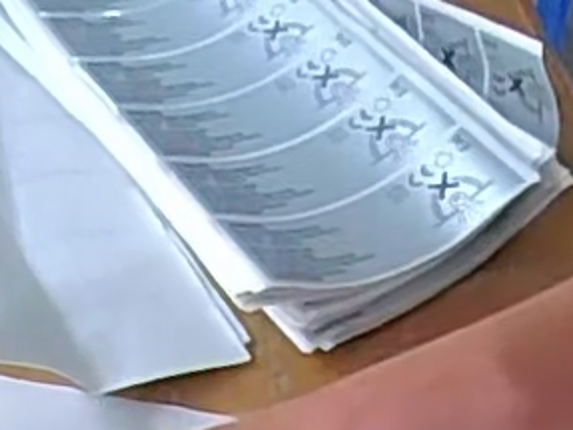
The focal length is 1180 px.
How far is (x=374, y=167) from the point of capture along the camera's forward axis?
48.9 cm

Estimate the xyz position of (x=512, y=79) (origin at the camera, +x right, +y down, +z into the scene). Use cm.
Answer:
(9.4, -5.7, 51.3)

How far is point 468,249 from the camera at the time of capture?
0.465m

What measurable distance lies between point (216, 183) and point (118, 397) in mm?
96

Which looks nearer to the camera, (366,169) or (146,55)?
(366,169)

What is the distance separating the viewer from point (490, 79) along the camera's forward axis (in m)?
0.526

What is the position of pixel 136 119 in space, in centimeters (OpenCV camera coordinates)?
(-6.3, -4.0, 49.4)

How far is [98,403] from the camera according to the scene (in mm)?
423

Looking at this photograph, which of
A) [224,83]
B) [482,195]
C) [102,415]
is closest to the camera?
[102,415]

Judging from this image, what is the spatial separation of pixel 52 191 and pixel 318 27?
14.4cm

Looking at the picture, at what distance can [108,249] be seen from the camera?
483 millimetres

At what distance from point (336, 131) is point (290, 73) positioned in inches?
1.74

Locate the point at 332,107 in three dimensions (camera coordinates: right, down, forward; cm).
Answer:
(1.9, -4.6, 51.5)

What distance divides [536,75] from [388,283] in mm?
113

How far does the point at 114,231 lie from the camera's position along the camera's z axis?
49.2 centimetres

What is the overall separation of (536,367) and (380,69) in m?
0.223

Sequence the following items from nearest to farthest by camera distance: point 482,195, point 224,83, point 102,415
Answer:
point 102,415 → point 482,195 → point 224,83

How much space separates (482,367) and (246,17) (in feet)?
0.945

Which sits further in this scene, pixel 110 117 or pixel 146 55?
pixel 146 55

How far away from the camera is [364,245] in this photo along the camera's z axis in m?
0.459

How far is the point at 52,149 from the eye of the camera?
1.733ft

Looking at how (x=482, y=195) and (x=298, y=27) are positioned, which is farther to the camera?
(x=298, y=27)

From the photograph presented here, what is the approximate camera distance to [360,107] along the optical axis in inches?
20.09
